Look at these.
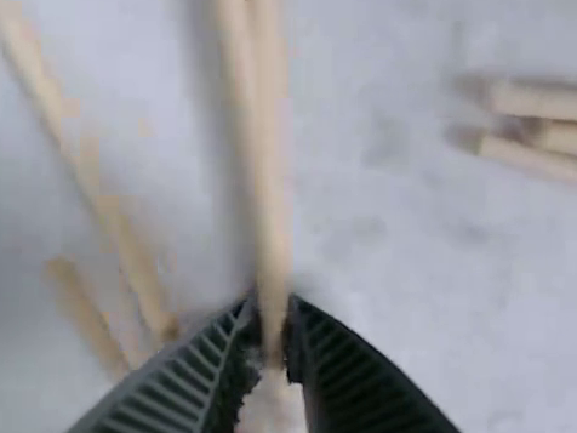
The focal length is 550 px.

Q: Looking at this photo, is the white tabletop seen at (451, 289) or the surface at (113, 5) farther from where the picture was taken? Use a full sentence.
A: Checking the white tabletop seen at (451, 289) against the surface at (113, 5), the farther from the camera turns out to be the white tabletop seen at (451, 289).
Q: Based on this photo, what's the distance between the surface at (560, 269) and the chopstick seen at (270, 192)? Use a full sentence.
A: The chopstick seen at (270, 192) lies at a distance from the surface at (560, 269) of about 6.8 centimetres.
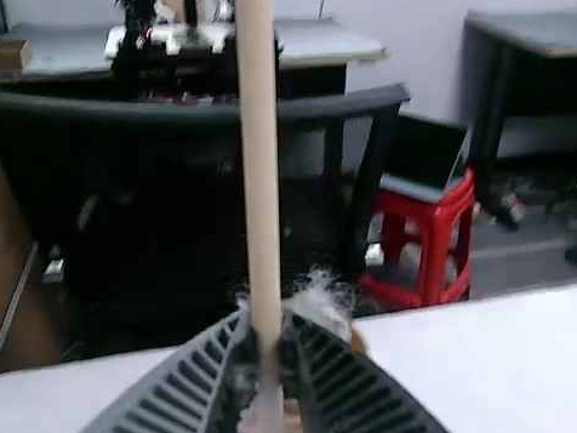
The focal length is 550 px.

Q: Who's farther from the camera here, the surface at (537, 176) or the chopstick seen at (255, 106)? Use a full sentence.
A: Looking at the surface at (537, 176) and the chopstick seen at (255, 106), the one further back is the surface at (537, 176).
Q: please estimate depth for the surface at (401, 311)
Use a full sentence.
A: Looking through the camera, the surface at (401, 311) is about 168.4 centimetres away.
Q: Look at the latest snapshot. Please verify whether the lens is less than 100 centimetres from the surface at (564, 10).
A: No
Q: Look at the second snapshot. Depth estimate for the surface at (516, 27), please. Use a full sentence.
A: In camera coordinates, the surface at (516, 27) has a depth of 226.0 centimetres.
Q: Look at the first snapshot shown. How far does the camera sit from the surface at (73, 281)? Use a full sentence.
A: Along the camera's viewing axis, the surface at (73, 281) is 12.4 centimetres out.
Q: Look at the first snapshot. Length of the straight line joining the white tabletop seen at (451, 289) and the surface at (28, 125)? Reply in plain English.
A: Straight-line distance, the white tabletop seen at (451, 289) to the surface at (28, 125): 9.6 centimetres.
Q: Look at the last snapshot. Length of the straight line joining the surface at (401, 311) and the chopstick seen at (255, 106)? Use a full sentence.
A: A string stretched from the surface at (401, 311) to the chopstick seen at (255, 106) would measure 164.9 centimetres.
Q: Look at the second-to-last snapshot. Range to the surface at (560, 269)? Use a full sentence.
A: The distance between the lens and the surface at (560, 269) is 12.3 centimetres.
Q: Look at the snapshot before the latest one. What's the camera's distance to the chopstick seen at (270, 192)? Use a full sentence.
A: Measured from the camera, the chopstick seen at (270, 192) is 11.4 centimetres away.
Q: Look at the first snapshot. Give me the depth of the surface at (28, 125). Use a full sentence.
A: The surface at (28, 125) appears at a camera distance of 10.6 centimetres.
